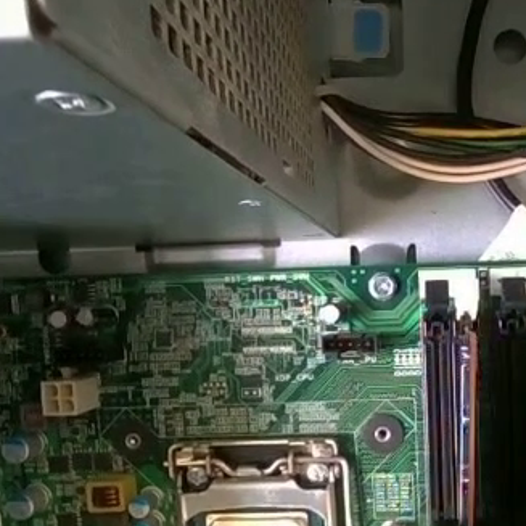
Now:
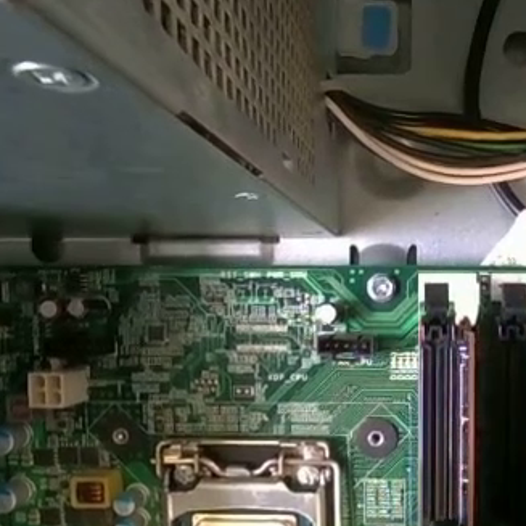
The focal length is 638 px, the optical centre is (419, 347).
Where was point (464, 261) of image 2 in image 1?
[462, 257]
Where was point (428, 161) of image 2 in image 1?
[424, 161]
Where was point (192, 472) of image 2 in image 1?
[204, 473]
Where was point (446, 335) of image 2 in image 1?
[447, 331]
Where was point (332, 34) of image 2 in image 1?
[325, 39]
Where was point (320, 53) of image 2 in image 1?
[314, 59]
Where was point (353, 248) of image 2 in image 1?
[353, 248]
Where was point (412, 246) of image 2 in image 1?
[411, 245]
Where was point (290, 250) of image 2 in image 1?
[291, 252]
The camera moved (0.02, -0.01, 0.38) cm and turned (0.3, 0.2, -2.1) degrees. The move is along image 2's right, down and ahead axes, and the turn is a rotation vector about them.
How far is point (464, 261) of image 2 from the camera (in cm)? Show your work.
In image 1: (462, 257)
Lens distortion: small
Without the rotation = (462, 257) rotated by (-0.3, -0.2, 2.1) degrees = (463, 262)
Disparity in x = 463 - 464 = -1 px, too small to triangulate
Depth by eye: about 18.9 cm
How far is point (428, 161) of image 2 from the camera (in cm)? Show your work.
In image 1: (424, 161)
Lens distortion: small
Without the rotation = (424, 161) rotated by (-0.3, -0.2, 2.1) degrees = (429, 165)
Disparity in y = 165 - 161 = 4 px, too small to triangulate
Depth by eye: about 17.2 cm
